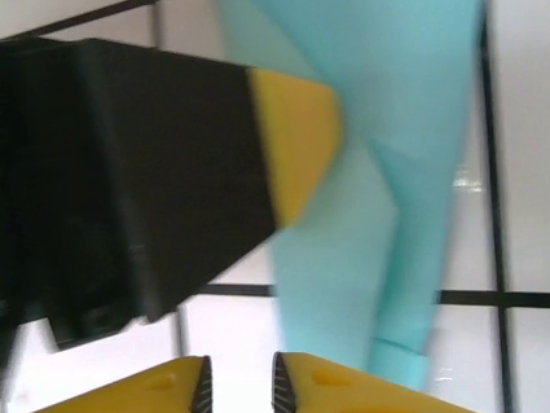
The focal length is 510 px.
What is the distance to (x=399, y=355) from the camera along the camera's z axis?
5.76 inches

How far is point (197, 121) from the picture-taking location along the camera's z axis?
0.321ft

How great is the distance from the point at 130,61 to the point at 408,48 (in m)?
0.081

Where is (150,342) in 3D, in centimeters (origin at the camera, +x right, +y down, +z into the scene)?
(-4.5, 4.9, 18.1)

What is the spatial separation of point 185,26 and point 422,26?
0.075 m

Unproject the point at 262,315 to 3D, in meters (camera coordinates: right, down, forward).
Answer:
(-0.004, 0.034, 0.163)

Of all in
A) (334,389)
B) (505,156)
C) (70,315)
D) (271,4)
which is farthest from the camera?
(271,4)

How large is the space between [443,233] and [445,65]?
0.044 metres

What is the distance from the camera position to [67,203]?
0.310 feet

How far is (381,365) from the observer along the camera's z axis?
14.9cm

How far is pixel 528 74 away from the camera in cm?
12.9

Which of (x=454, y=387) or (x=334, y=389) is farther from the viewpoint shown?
(x=454, y=387)

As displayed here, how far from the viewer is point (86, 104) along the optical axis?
90 millimetres

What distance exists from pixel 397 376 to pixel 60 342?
9.2 centimetres

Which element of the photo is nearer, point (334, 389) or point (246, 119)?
point (334, 389)

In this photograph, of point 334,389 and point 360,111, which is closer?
point 334,389

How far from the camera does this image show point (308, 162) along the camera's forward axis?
119mm

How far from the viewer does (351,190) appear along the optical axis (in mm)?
149

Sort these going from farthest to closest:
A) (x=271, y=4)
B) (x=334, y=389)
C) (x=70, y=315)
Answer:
1. (x=271, y=4)
2. (x=70, y=315)
3. (x=334, y=389)

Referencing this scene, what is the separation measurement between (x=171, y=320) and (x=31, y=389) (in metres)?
0.082

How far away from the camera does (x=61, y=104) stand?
3.54 inches

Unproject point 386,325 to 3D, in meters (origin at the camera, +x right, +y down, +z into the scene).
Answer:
(0.031, 0.033, 0.147)

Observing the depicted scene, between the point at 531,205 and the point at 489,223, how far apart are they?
0.010 m
